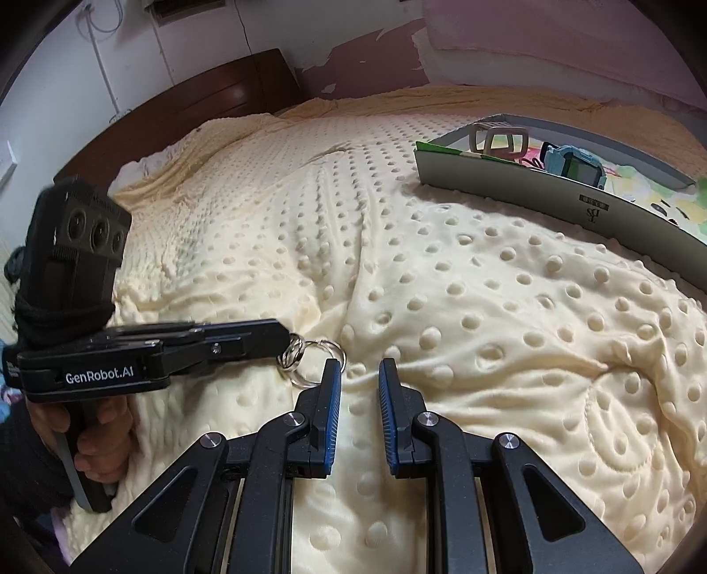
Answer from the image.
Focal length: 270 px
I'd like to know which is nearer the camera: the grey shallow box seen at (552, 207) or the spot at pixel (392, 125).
The grey shallow box seen at (552, 207).
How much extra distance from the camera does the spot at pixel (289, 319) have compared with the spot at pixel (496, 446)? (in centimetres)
10.1 cm.
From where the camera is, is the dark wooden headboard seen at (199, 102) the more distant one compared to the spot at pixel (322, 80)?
No.
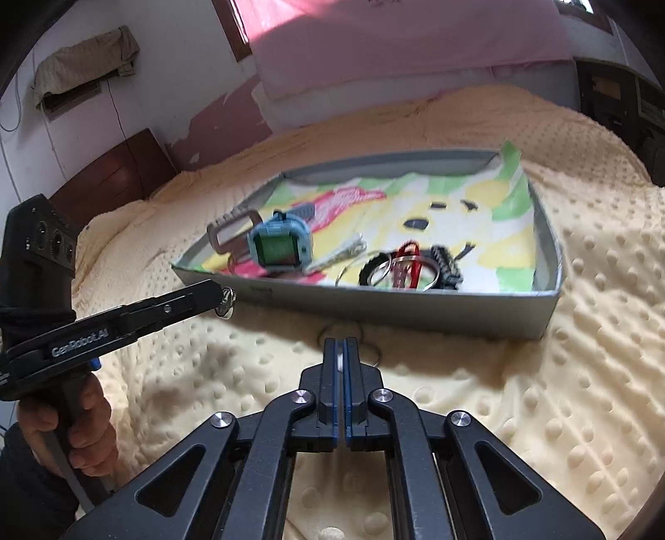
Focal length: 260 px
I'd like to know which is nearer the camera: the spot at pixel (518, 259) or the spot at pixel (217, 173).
The spot at pixel (518, 259).
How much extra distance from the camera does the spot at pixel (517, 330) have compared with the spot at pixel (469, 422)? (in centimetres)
4.1 cm.
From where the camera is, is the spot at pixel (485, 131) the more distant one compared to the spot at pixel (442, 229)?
Yes.
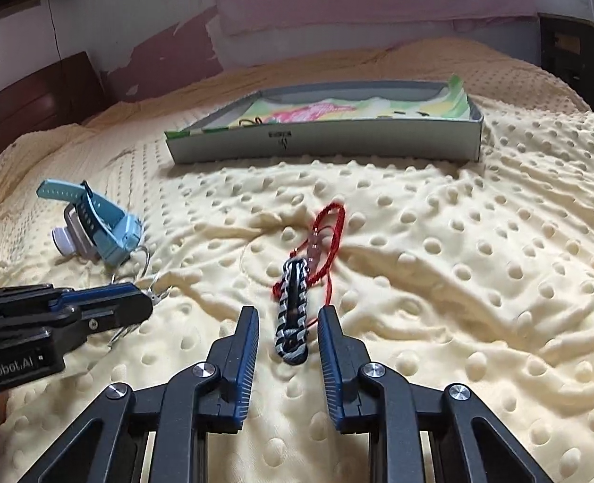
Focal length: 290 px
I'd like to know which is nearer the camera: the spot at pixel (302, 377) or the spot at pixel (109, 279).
The spot at pixel (302, 377).
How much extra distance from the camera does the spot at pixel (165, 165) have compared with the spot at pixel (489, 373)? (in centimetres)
25.0 cm.
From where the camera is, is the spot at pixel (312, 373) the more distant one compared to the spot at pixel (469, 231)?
No.
